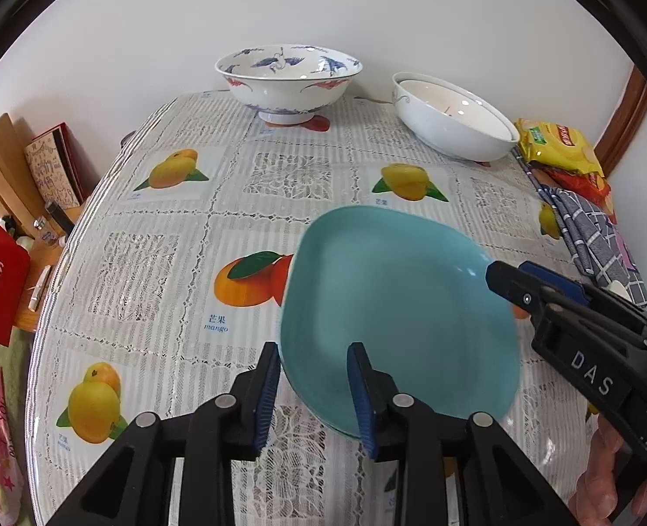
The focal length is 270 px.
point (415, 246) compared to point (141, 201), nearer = point (415, 246)
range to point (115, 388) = 131mm
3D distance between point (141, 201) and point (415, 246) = 253mm
